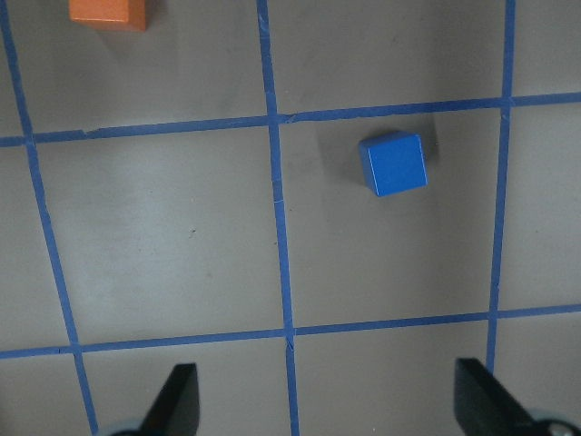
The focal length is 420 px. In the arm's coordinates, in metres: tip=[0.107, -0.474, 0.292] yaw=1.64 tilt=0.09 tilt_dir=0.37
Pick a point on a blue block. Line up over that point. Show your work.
Blue block: at (392, 156)
Going straight down, the gripper lands at: (296, 218)
Gap right in the image ≈ 0.088 m
Gap up in the image ≈ 0.066 m
Image right, in the arm's axes = (cos(yaw), sin(yaw)) = (cos(1.64), sin(1.64)) = (-0.069, 0.998)
Image up, in the arm's axes = (-sin(yaw), cos(yaw)) = (-0.998, -0.069)
Move = gap right × image right + gap up × image up = 0.088 × (-0.069, 0.998) + 0.066 × (-0.998, -0.069) = (-0.072, 0.083) m
Goal = tip + move = (0.107, -0.474) + (-0.072, 0.083) = (0.035, -0.391) m
Length of the move = √((-0.072)² + 0.083²) = 0.110 m
Lined up already (within 0.02 m)? 0.110 ≥ 0.02, so no
